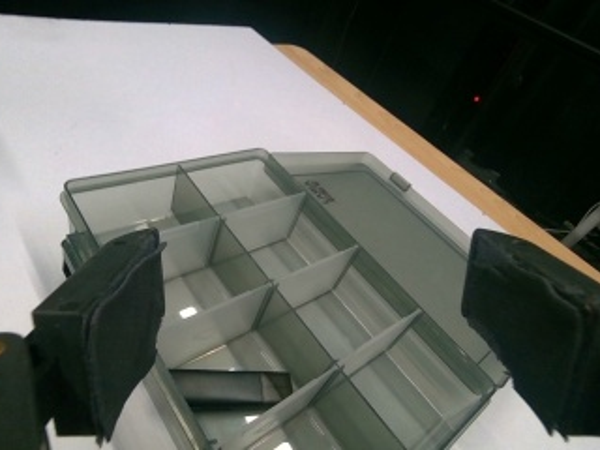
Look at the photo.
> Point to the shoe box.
Can't see any shoe box
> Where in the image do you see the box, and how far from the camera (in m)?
(126, 179), 0.219 m
